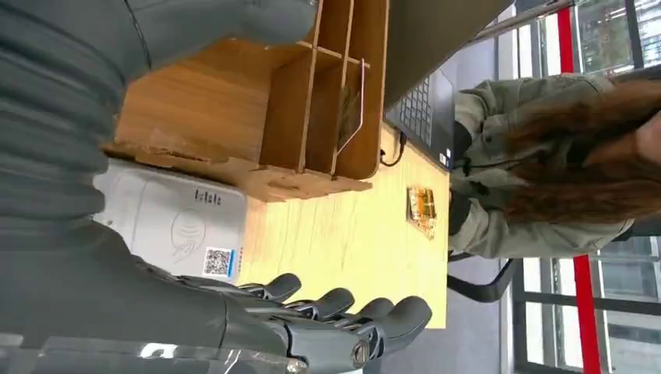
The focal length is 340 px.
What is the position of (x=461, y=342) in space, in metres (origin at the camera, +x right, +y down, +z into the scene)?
(0.886, 1.046, 2.285)

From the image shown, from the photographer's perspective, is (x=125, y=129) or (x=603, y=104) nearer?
(x=125, y=129)

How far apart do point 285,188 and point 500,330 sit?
10.540 ft

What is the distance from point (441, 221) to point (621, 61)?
3.54 metres

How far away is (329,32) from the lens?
289mm

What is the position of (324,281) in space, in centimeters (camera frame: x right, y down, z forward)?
(-0.8, 10.8, 39.3)

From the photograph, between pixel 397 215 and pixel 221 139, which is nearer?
pixel 221 139

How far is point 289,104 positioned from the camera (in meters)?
0.26

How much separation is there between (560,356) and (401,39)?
356.0cm

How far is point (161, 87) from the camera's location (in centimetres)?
24.4

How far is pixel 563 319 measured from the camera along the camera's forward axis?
9.975ft

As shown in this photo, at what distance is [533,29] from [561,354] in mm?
3533

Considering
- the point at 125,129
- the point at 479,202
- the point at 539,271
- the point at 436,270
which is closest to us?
the point at 125,129

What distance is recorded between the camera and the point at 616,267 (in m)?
2.73

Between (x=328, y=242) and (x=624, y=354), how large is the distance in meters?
3.25

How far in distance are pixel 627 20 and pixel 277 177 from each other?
4.18 meters

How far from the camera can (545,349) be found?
2.99m

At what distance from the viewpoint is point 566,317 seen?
3.04 meters

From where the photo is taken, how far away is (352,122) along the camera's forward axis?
0.23 m

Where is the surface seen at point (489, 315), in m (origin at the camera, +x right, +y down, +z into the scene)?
(1.281, 1.022, 2.717)

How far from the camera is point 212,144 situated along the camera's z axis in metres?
0.26

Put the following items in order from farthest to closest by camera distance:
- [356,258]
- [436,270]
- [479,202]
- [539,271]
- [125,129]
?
[539,271] → [479,202] → [436,270] → [356,258] → [125,129]
